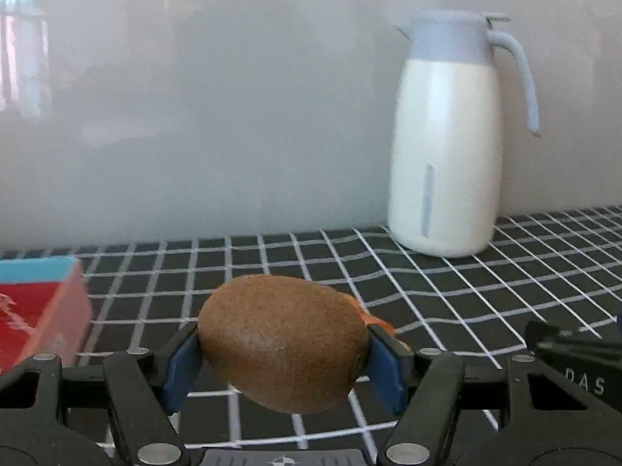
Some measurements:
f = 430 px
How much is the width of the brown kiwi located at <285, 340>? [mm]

53 mm

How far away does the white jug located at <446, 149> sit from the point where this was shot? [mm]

The camera is 392 mm from the white jug located at <446, 149>.

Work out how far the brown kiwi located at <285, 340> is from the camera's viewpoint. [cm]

11.6 cm from the camera.

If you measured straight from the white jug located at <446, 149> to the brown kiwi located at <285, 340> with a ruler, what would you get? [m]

The distance is about 0.338 m.

